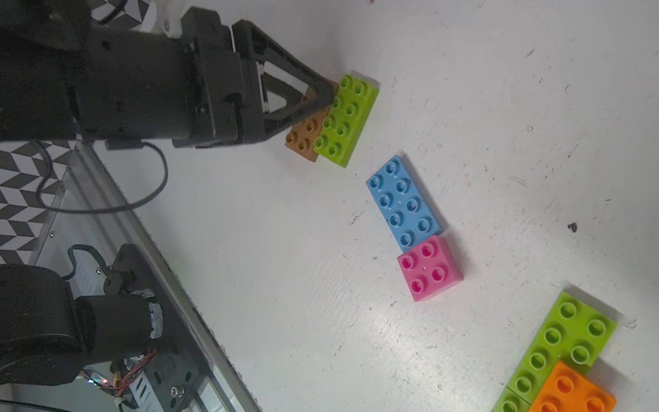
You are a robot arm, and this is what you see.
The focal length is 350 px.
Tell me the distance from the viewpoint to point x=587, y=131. 0.181 metres
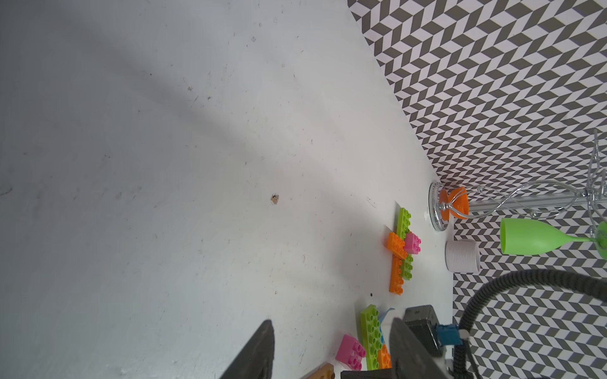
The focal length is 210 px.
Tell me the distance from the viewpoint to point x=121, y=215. 0.146 metres
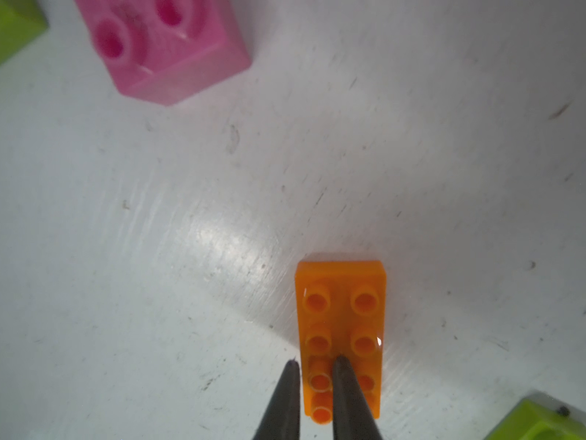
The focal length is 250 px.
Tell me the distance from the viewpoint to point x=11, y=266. 0.099 metres
